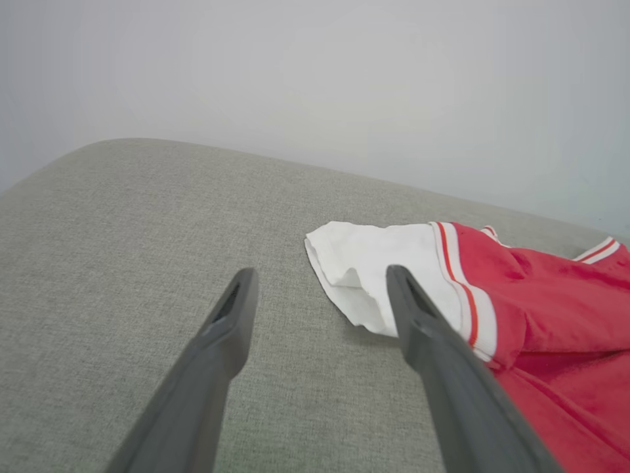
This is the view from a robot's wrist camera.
> At what distance from the camera does the spot at column 147, row 378 appear?
0.175 metres
> What's the camera's distance to the spot at column 398, row 238?
0.273 metres
> distance camera the spot at column 560, row 84
0.464 metres
> Where along the depth axis is the spot at column 300, row 243, counting from the camera?
0.271 metres
> How far does the camera sit from the spot at column 233, row 255?
0.250 metres
